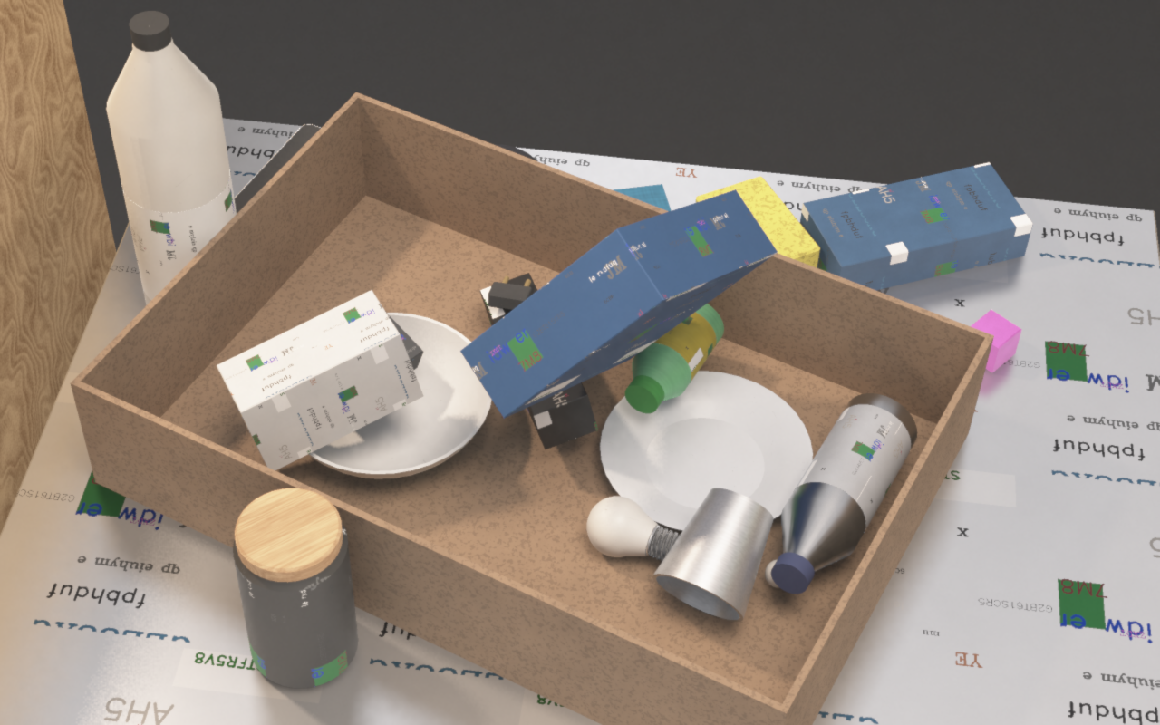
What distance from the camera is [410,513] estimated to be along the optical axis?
155.0cm

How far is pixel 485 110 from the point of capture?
10.387 feet

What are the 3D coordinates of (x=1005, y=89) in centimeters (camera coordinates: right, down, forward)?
(71.0, -45.6, 323.3)

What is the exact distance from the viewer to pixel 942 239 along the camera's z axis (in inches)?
67.82

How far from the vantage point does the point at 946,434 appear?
1.499 metres

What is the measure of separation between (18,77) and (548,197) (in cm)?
48.5

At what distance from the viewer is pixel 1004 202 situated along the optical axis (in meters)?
1.758

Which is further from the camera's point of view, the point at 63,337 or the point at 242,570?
the point at 63,337

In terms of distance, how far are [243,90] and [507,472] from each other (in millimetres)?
1763

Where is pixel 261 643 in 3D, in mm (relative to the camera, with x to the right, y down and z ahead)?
(-231, 204, 1405)

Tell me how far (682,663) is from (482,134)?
1907mm

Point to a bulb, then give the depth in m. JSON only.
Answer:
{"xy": [627, 530], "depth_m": 1.493}

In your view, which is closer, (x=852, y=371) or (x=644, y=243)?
(x=644, y=243)

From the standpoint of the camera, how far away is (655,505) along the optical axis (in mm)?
1545

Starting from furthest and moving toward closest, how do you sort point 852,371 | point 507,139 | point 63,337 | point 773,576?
point 507,139, point 63,337, point 852,371, point 773,576

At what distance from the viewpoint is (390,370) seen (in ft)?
4.940

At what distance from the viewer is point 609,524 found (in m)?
1.493

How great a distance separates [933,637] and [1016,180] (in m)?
1.724
